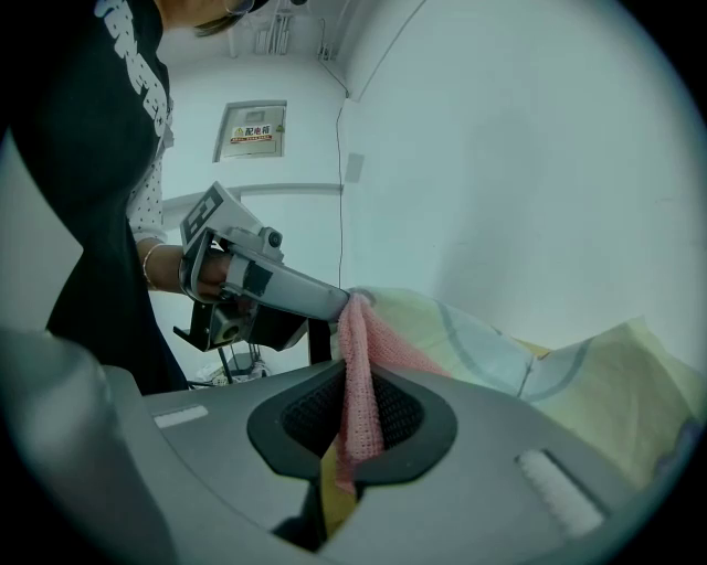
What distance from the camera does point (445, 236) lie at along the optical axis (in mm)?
497

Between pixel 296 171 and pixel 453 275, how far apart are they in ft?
3.42

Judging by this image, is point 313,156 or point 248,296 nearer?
point 248,296

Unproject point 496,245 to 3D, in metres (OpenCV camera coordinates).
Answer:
(0.362, -0.083, 0.346)

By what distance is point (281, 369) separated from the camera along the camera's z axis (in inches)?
40.53

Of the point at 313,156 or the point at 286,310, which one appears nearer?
the point at 286,310

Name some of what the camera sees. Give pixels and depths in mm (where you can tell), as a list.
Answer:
- cloth (355, 330): 108 mm
- umbrella (474, 342)

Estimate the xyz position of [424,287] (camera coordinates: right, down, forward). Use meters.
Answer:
(0.268, 0.037, 0.609)

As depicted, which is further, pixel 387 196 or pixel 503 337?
pixel 387 196

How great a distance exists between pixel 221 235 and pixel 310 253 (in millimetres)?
943

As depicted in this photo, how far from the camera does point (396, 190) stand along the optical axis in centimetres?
69.2

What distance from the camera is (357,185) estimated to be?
103.4 cm

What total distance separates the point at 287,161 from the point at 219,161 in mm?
468

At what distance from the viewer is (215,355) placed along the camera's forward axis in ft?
2.76

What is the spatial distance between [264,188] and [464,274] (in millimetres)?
1132

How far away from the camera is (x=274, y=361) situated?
1012 millimetres

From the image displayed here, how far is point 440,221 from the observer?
50.8 centimetres

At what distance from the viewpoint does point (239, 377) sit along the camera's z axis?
2.436ft
